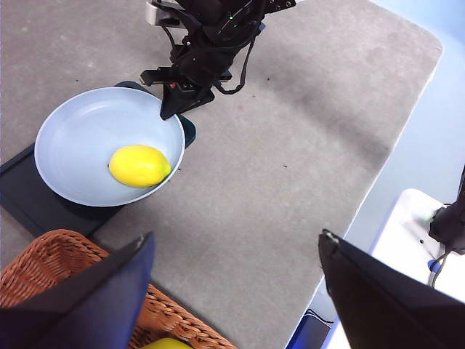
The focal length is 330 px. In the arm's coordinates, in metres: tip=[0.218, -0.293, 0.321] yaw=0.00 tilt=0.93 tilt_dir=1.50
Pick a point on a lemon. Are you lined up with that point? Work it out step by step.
Lemon: pixel (139, 166)
Where the gripper would land, going straight down: (215, 330)
Error right in the picture ≈ -0.105 m
Error up in the picture ≈ 0.194 m
Picture right, in the arm's axes = (cos(yaw), sin(yaw)) = (cos(0.00), sin(0.00)) = (1.000, 0.000)
Picture up, in the arm's axes = (-sin(yaw), cos(yaw)) = (0.000, 1.000)
Move = error right * picture right + error up * picture up = -0.105 * (1.000, 0.000) + 0.194 * (0.000, 1.000) = (-0.105, 0.194) m
New position = tip + move = (0.218, -0.293) + (-0.105, 0.194) = (0.113, -0.099) m
Distance to move = sqrt((-0.105)^2 + 0.194^2) = 0.221 m
Lined up (within 0.02 m)? 0.221 >= 0.02, so no
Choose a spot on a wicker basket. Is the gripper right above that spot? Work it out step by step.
Wicker basket: pixel (60, 254)
Where the gripper would land, going straight down: (215, 330)
Error right in the picture ≈ -0.179 m
Error up in the picture ≈ 0.080 m
Picture right, in the arm's axes = (cos(yaw), sin(yaw)) = (cos(0.00), sin(0.00)) = (1.000, 0.000)
Picture up, in the arm's axes = (-sin(yaw), cos(yaw)) = (0.000, 1.000)
Move = error right * picture right + error up * picture up = -0.179 * (1.000, 0.000) + 0.080 * (0.000, 1.000) = (-0.179, 0.080) m
New position = tip + move = (0.218, -0.293) + (-0.179, 0.080) = (0.039, -0.213) m
Distance to move = sqrt((-0.179)^2 + 0.080^2) = 0.196 m
Lined up (within 0.02 m)? 0.196 >= 0.02, so no
